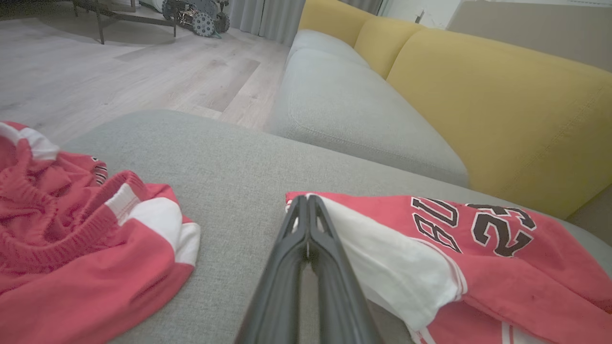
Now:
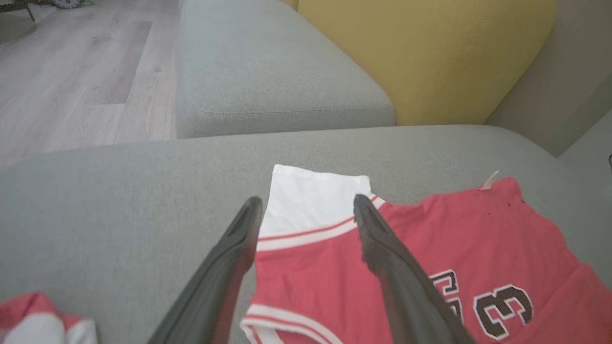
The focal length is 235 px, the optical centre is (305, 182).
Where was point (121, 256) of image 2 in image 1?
[230, 193]
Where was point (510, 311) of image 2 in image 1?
out of view
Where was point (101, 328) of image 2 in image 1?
[203, 238]
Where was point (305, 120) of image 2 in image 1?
[383, 160]
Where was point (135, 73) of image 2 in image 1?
[236, 93]
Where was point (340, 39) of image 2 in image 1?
[422, 109]
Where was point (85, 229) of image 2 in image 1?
[206, 165]
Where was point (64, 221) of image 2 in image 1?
[190, 154]
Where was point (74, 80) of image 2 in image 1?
[189, 84]
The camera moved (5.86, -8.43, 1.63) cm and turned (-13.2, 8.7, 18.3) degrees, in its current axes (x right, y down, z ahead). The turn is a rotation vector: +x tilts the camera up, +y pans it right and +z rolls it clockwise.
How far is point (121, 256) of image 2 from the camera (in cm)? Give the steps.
Same point in image 1: (230, 193)
Lens distortion: small
Without the rotation = (230, 193) rotated by (13.2, -8.7, -18.3) degrees = (187, 169)
Parallax in y = 169 - 256 = -87 px
Pixels from centre = 169 - 182 = -13 px
Depth = (focal length × move down - pixels from centre × move ahead) / parallax = (235 × (-8.43) - (-13) × 1.63) / (-87) = (-1981.05 - (-21.19)) / (-87) = -1959.86 / (-87) = 22.5 cm
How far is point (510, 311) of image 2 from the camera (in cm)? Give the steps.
Same point in image 1: out of view, so can't triangulate
Depth ≈ 24.1 cm
